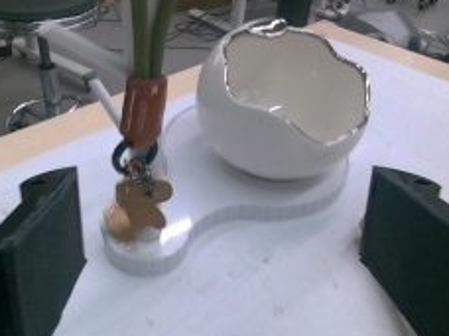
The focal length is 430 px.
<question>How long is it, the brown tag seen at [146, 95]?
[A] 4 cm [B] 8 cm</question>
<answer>[A]</answer>
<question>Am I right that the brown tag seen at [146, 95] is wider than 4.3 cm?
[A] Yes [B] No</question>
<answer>[B]</answer>
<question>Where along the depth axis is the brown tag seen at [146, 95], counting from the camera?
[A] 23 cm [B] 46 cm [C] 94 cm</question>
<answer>[A]</answer>
